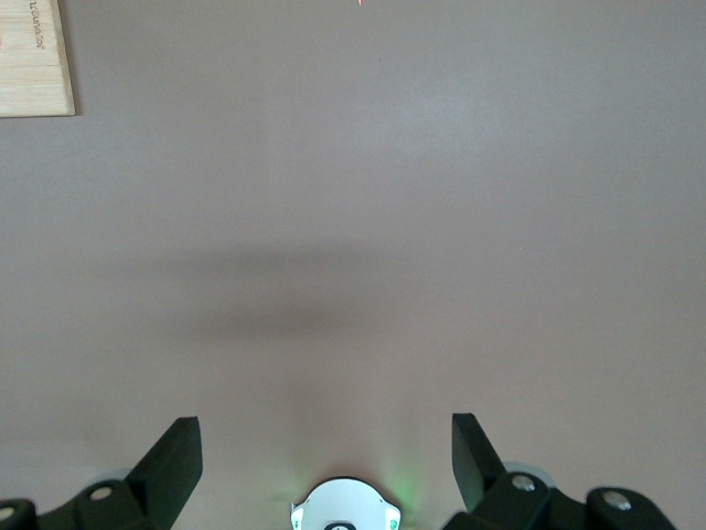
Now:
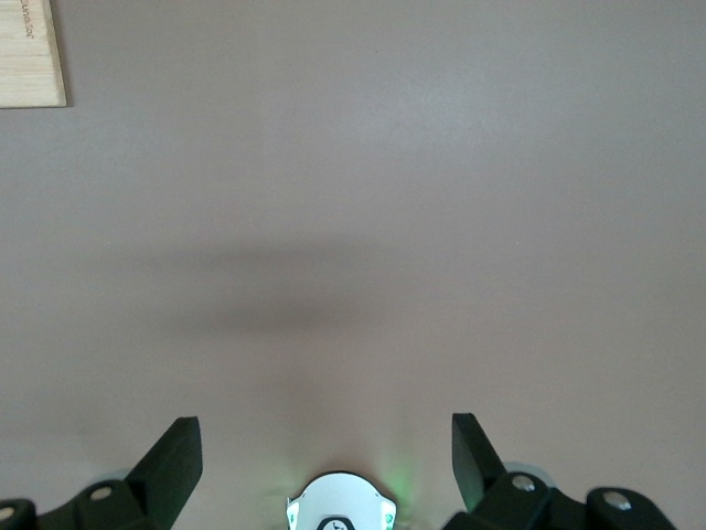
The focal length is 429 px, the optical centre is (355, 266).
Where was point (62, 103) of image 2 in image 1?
[71, 112]
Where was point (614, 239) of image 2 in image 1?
[618, 244]
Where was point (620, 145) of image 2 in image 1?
[623, 150]
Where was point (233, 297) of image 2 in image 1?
[238, 303]
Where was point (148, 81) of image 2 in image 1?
[155, 89]
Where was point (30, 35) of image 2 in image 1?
[40, 46]
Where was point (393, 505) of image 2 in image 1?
[397, 511]
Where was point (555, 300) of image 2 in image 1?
[559, 306]
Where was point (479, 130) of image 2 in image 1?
[482, 137]
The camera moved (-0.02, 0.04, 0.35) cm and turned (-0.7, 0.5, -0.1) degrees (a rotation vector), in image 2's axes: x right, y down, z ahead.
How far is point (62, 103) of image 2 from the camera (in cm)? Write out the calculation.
Match in image 1: (71, 112)
Lens distortion: small
Corrected for the turn = (71, 112) rotated by (0.7, -0.5, 0.1) degrees = (65, 105)
Disparity in x = 65 - 62 = 3 px, too small to triangulate
Depth: about 59.9 cm
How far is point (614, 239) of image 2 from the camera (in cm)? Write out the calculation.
Match in image 1: (618, 244)
Lens distortion: small
Corrected for the turn = (618, 244) rotated by (0.7, -0.5, 0.1) degrees = (613, 239)
Disparity in x = 613 - 614 = -1 px, too small to triangulate
Depth: about 62.2 cm
